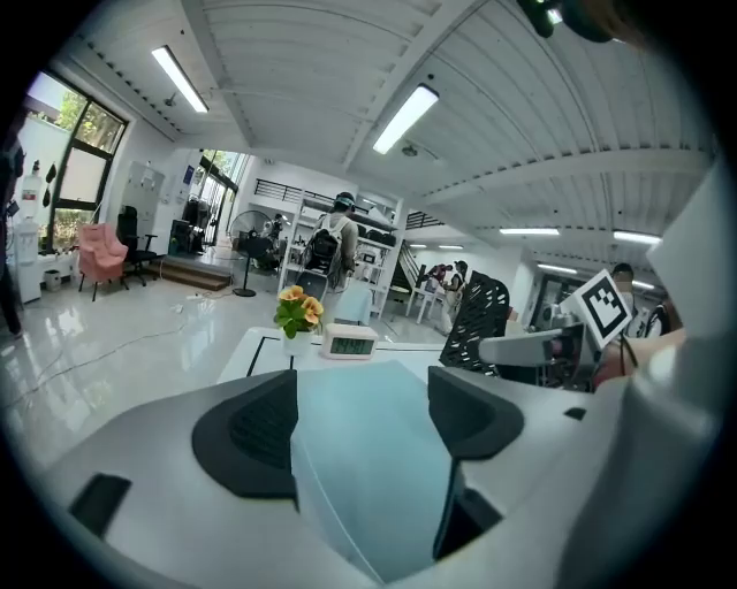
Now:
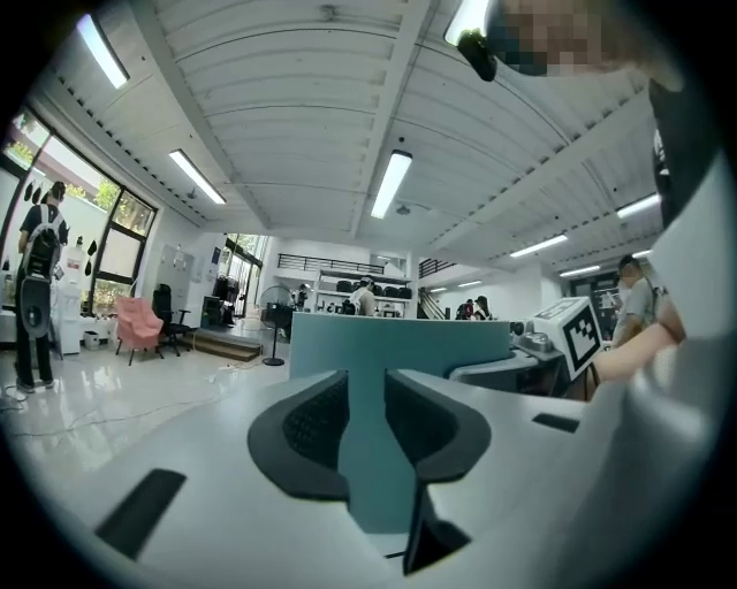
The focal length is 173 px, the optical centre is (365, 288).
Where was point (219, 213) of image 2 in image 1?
[198, 125]
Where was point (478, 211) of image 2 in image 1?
[484, 176]
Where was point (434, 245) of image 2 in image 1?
[428, 199]
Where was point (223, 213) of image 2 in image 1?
[203, 125]
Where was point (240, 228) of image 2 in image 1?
[219, 144]
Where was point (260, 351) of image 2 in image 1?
[231, 281]
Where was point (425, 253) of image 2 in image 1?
[416, 205]
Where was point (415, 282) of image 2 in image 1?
[400, 231]
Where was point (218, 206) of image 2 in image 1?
[198, 116]
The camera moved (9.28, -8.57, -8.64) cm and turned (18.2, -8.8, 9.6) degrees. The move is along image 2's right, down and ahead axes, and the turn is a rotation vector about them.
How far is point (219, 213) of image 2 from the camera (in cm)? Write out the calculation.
In image 1: (198, 125)
Lens distortion: too large to triangulate
Depth: about 300.7 cm
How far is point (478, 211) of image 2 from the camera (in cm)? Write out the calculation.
In image 1: (484, 176)
Lens distortion: too large to triangulate
Depth: about 242.5 cm
